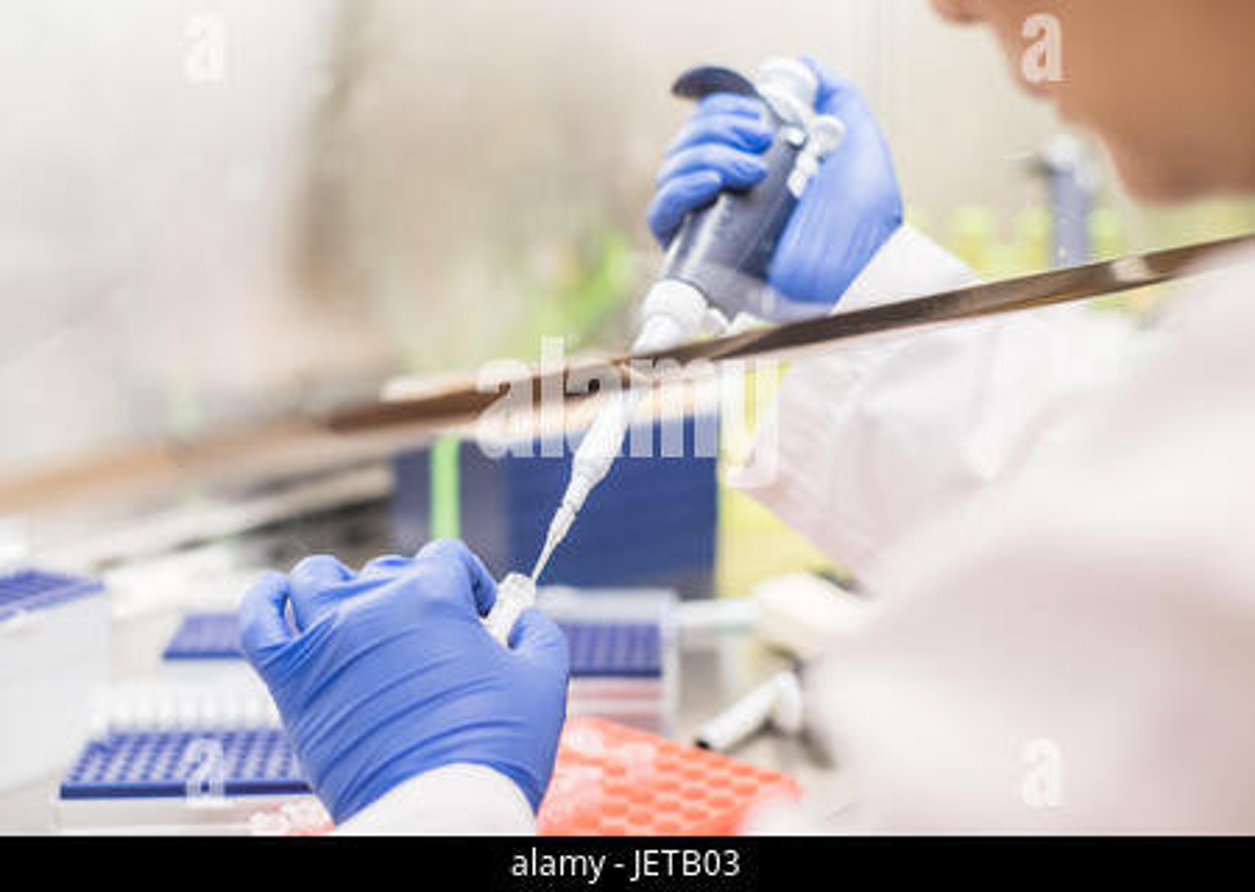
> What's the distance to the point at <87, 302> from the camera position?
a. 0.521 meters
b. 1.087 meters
b.
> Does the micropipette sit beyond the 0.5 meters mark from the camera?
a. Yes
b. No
a.
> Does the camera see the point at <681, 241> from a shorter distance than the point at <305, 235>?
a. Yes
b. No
a.
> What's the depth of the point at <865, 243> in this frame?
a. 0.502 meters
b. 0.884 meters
b.
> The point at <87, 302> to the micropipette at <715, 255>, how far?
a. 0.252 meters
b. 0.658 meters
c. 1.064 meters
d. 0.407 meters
d.
